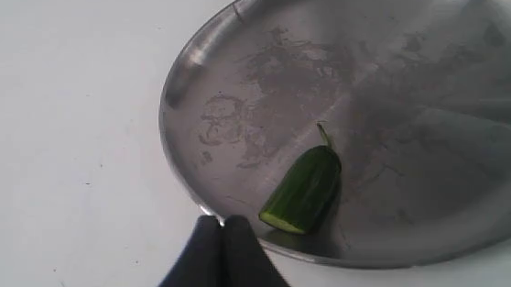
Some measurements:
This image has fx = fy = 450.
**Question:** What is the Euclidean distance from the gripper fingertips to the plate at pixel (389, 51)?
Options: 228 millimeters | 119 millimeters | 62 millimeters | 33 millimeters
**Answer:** 228 millimeters

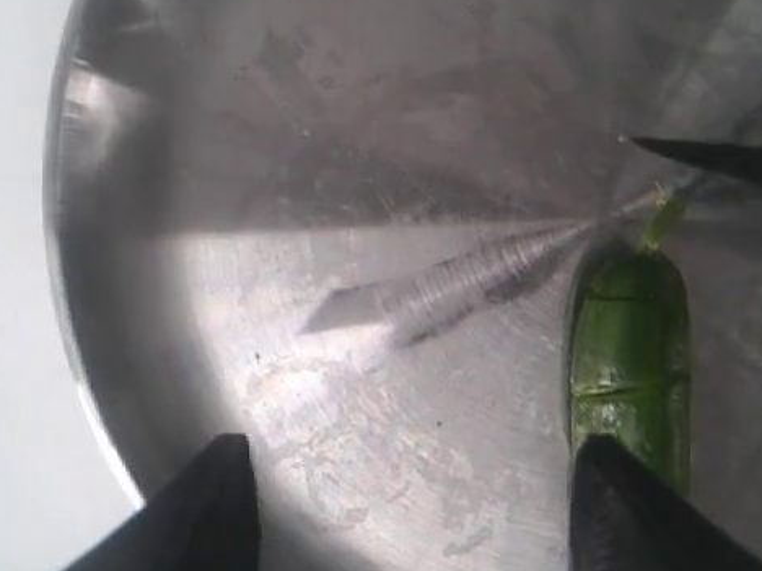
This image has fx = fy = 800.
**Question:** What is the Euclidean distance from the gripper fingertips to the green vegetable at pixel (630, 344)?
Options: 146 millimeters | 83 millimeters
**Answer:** 83 millimeters

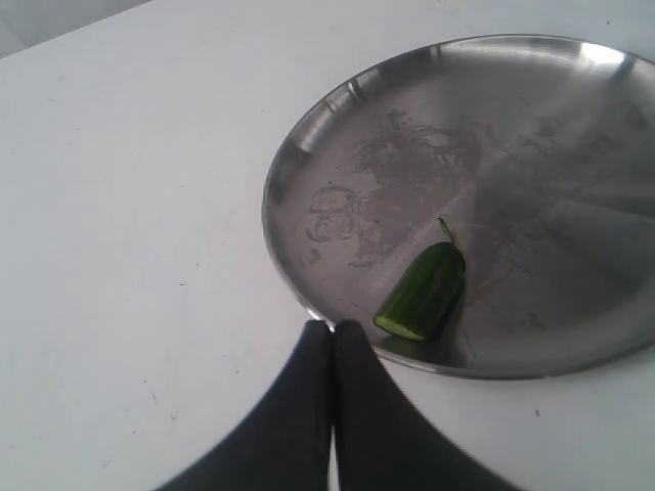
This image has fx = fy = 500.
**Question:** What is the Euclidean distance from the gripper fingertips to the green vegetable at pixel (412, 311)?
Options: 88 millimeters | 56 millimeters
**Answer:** 88 millimeters

